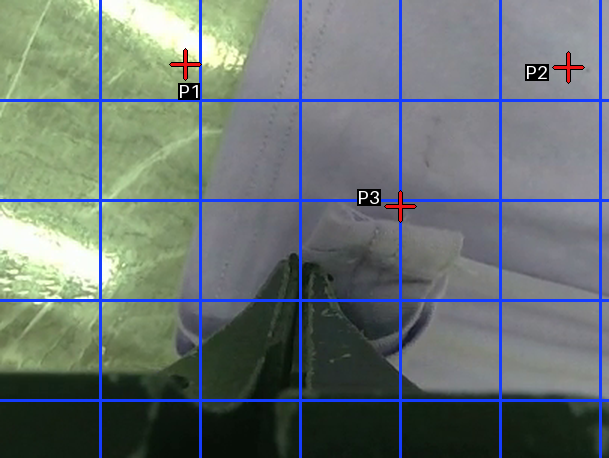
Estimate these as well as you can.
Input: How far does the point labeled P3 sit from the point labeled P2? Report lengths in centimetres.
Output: 7.7
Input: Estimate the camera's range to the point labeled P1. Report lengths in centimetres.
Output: 17.9
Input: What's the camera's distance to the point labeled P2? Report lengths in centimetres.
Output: 19.9
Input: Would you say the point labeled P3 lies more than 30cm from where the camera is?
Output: No
